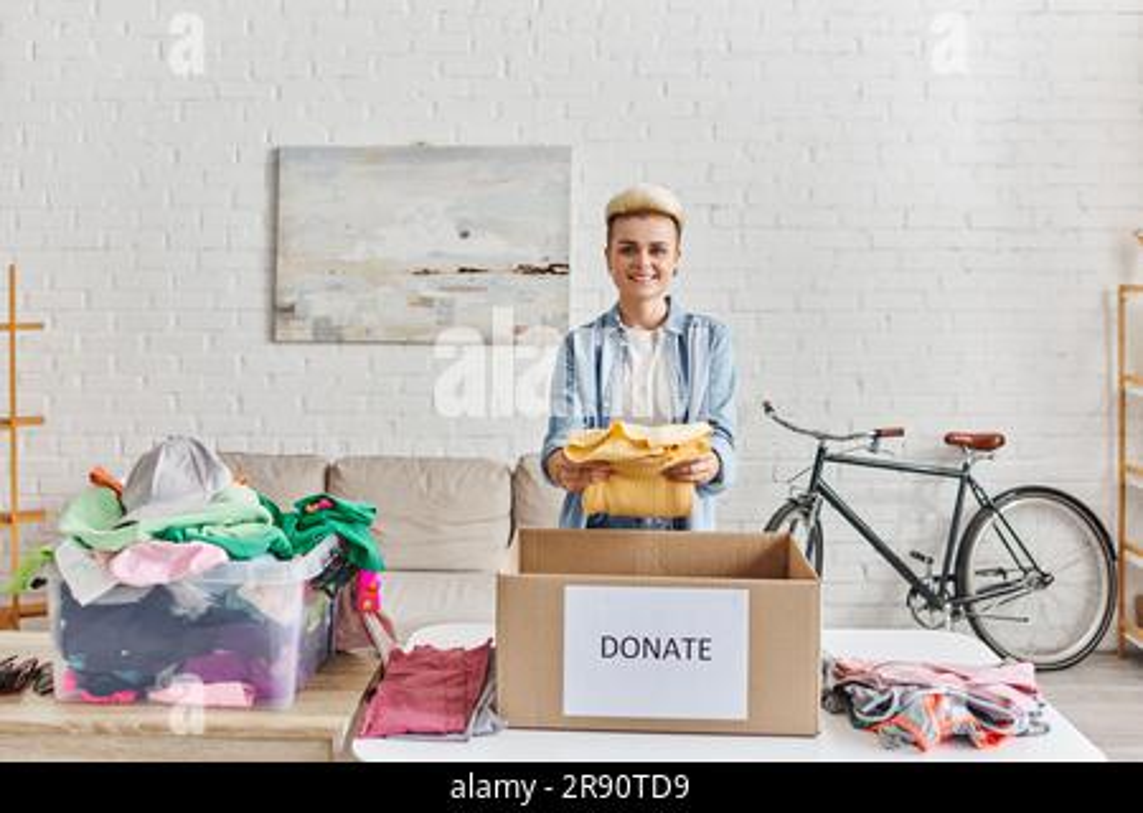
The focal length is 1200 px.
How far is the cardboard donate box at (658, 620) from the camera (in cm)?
129.1
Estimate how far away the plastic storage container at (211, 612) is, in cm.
133.7
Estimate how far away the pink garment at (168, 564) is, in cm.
129.2
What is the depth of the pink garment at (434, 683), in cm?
141.2
